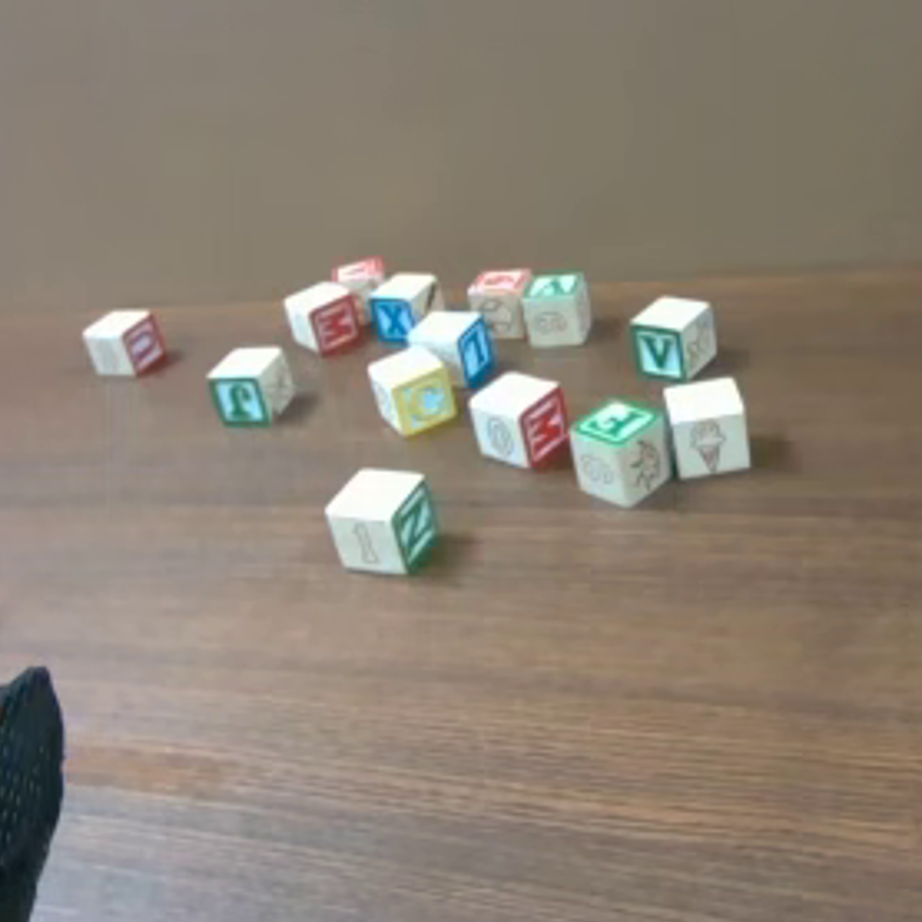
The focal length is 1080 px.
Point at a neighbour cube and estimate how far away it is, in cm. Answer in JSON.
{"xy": [409, 379], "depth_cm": 51.5}
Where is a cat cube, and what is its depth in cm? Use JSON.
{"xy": [615, 442], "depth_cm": 43.0}
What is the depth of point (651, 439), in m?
0.436
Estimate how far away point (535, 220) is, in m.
0.652
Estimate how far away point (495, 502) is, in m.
0.459
